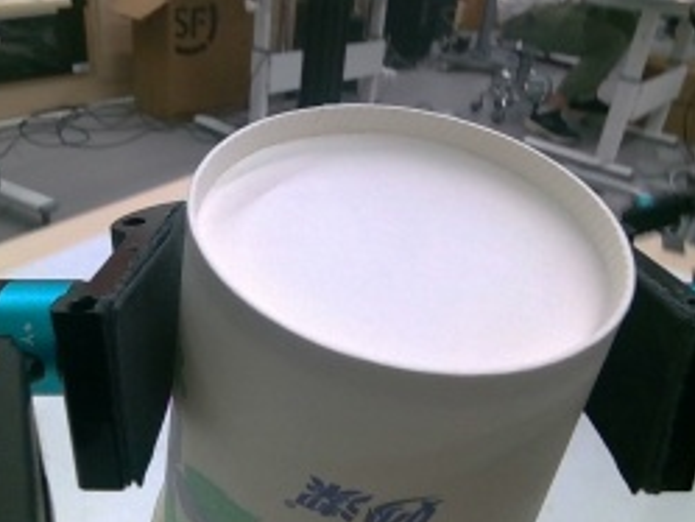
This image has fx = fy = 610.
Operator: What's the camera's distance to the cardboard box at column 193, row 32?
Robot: about 2480 millimeters
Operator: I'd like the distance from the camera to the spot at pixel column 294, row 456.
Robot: about 74 millimeters
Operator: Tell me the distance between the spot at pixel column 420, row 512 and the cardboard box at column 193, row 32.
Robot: about 2684 millimeters
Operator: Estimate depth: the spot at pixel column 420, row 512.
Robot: about 76 millimeters
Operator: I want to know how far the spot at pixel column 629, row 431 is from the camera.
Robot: about 88 millimeters
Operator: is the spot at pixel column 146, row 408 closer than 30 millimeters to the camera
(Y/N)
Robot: N
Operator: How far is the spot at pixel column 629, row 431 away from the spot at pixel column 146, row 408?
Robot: about 68 millimeters
